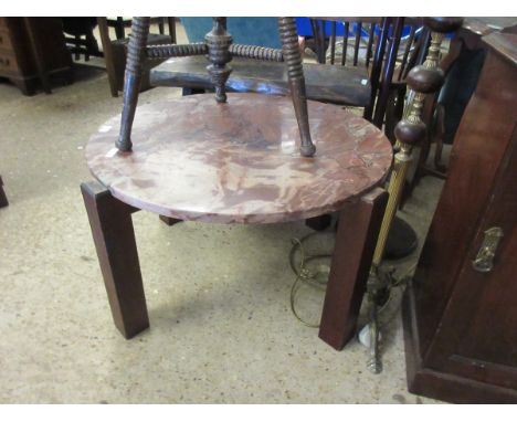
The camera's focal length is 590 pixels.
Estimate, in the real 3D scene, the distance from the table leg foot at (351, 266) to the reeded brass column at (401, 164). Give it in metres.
0.34 m
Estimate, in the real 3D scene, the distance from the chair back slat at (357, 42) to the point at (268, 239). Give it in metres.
0.94 m
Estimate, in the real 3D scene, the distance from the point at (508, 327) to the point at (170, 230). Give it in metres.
1.29 m
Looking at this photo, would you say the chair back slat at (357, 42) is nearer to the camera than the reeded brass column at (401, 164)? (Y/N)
N
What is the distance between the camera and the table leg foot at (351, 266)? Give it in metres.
1.58 m
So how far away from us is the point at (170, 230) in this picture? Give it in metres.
2.31 m
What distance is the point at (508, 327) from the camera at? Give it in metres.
1.49 m
